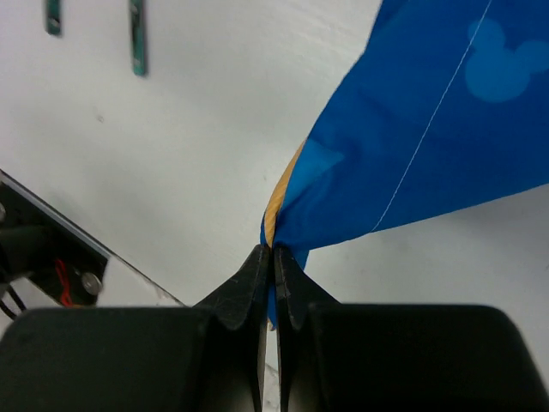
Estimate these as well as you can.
Measure the straight-line distance from the surface at 317,287 to the surface at 304,168. Tell me briefly.
Estimated: 52 mm.
Range to the surface at 492,301? Tell me briefly.
Roughly 247 mm.
Of the surface at 317,287 and the surface at 491,291, which sits deeper in the scene? Answer in a sentence.
I'd go with the surface at 491,291.
The surface at 304,168 is it farther from camera than the surface at 335,38? Reply YES or NO.
NO.
Estimate the distance that separates the surface at 492,301 and the surface at 491,291. Answer in a sentence.
That's roughly 8 mm.
Distance of the surface at 213,234 from the lens? Tell me briefly.
Approximately 329 mm.
Give me the range from the camera to the surface at 66,133. Tell me briefly.
373 mm.
